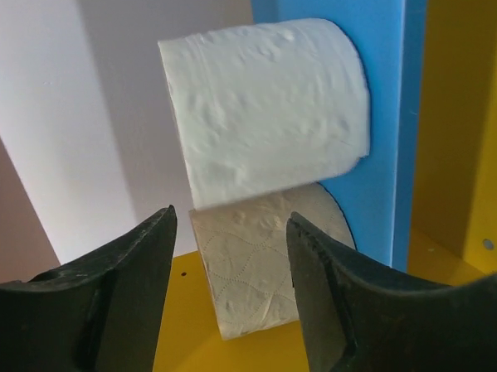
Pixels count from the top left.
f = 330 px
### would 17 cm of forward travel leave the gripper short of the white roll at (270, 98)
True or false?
False.

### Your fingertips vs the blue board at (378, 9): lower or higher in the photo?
Lower.

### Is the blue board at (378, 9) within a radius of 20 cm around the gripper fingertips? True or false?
True.

